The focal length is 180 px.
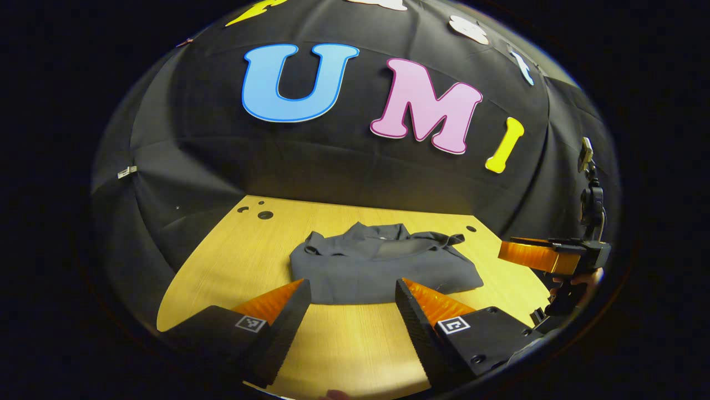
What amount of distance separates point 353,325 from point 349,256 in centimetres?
20.7

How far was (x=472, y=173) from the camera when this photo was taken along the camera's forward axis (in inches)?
21.30

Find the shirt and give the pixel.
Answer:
(383, 269)

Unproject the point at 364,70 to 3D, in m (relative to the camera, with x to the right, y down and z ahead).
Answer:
(0.027, -0.389, 0.334)

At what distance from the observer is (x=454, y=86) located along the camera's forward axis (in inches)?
13.78

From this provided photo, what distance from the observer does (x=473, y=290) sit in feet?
1.134

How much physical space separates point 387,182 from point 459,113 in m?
0.358

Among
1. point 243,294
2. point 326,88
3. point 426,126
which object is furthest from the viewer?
point 426,126

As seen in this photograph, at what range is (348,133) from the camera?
45.2 centimetres

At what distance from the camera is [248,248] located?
411 mm

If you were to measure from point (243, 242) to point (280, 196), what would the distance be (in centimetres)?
25.6

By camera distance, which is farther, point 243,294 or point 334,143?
point 334,143

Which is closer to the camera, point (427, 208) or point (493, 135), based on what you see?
point (493, 135)

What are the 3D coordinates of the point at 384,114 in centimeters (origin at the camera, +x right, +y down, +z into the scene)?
(8.2, -27.5, 41.8)

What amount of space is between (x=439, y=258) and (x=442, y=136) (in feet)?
1.333

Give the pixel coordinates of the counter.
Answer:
(355, 344)

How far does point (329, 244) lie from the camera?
0.469 meters

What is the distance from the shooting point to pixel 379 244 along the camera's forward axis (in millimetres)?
491

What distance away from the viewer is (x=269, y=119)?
0.385 m
